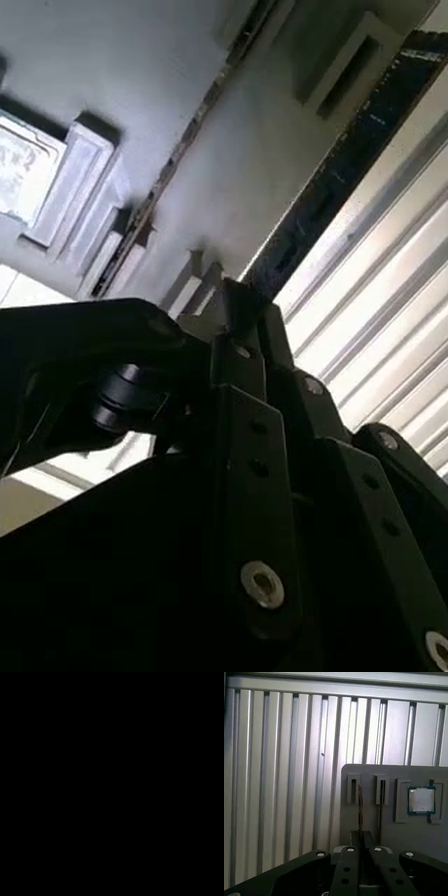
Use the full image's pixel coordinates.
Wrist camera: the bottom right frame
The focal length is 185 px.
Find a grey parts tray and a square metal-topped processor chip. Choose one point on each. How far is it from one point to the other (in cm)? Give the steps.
Grey parts tray: pixel (402, 835), depth: about 25.5 cm
Square metal-topped processor chip: pixel (422, 800), depth: about 23.8 cm
Difference across the image: about 5.4 cm
Depth difference = 25.5 - 23.8 = 1.7 cm
Distance = sqrt(difference across the image^2 + depth difference^2) = sqrt(5.4^2 + 1.7^2) = 5.7 cm
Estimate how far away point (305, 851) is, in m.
0.262
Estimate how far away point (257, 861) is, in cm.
26.8
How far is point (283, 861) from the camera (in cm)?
26.6
